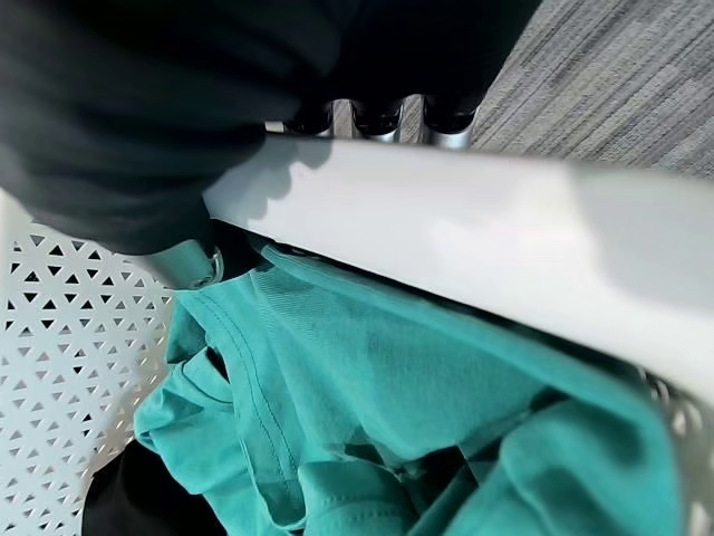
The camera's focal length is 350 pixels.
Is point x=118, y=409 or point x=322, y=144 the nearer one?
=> point x=322, y=144
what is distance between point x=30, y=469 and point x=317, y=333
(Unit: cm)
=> 21.4 centimeters
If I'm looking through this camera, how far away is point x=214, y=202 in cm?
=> 8.3 centimeters
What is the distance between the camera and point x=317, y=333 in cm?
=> 9.2 centimeters
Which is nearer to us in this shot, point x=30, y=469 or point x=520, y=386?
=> point x=520, y=386
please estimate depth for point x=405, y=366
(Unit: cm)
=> 7.8 centimeters
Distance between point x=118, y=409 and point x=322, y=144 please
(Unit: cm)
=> 22.3 centimeters
